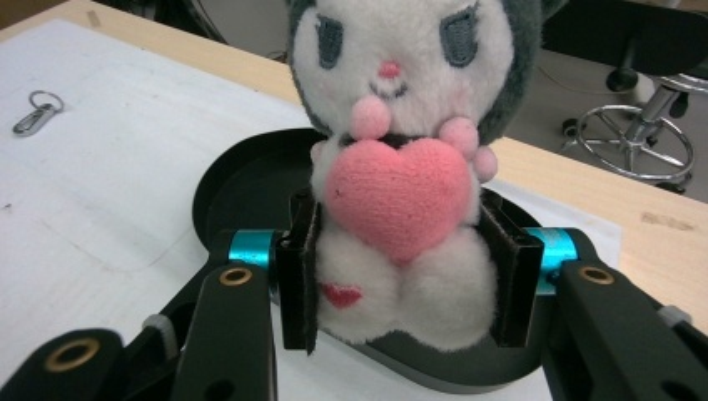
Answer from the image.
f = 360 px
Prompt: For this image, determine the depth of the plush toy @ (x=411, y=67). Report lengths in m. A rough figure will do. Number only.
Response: 0.08

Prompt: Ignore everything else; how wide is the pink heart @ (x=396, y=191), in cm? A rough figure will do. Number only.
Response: 3

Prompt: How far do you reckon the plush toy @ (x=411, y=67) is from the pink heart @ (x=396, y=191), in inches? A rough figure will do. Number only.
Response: 1

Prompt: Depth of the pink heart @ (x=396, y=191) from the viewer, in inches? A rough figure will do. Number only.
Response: 3

